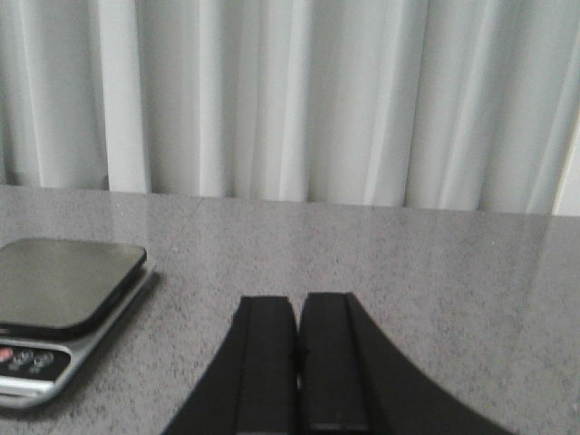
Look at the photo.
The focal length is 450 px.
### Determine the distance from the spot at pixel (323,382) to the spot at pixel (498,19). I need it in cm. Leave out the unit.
69.1

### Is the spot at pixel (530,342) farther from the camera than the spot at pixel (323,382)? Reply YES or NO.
YES.

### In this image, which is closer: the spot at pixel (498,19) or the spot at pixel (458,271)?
spot at pixel (458,271)

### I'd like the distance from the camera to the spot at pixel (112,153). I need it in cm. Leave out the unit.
71.3

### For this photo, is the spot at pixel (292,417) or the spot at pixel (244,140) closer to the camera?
spot at pixel (292,417)

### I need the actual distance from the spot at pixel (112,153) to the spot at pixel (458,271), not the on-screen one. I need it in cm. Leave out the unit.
53.7

